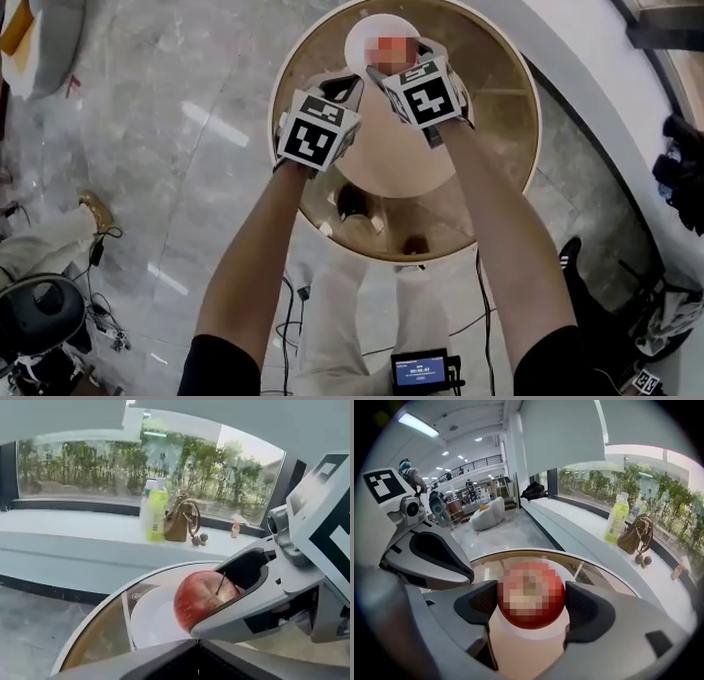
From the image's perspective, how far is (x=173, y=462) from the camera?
32.15 inches

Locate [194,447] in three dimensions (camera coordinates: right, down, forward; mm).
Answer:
(94, -512, 779)

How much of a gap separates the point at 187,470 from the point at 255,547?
2.564ft

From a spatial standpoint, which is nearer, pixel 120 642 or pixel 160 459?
pixel 120 642

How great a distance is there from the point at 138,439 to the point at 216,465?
0.45 m

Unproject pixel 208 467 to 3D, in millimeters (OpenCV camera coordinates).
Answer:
(179, -420, 821)

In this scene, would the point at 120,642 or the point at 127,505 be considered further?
the point at 127,505

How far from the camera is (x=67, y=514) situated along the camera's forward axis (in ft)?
2.40

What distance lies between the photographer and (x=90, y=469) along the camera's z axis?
32.66 inches

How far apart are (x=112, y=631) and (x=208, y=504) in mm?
862

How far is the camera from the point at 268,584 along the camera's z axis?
0.10 meters

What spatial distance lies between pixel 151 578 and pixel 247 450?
89.3 centimetres

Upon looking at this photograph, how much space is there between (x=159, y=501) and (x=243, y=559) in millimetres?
408

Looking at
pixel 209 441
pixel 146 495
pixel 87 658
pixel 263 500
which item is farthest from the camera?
pixel 263 500

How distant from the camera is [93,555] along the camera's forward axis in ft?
1.89

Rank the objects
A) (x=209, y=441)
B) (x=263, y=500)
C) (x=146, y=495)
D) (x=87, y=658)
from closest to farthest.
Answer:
(x=87, y=658) → (x=146, y=495) → (x=209, y=441) → (x=263, y=500)

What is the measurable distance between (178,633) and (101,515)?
2.448ft

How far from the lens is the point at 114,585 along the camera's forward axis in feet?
2.17

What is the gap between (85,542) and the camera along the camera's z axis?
54.9 centimetres

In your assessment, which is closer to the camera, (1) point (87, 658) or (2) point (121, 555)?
(1) point (87, 658)

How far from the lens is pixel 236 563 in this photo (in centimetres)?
18.0

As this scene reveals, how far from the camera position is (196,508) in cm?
60.2

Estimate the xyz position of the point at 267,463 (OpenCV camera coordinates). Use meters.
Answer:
(0.537, -0.491, 0.777)
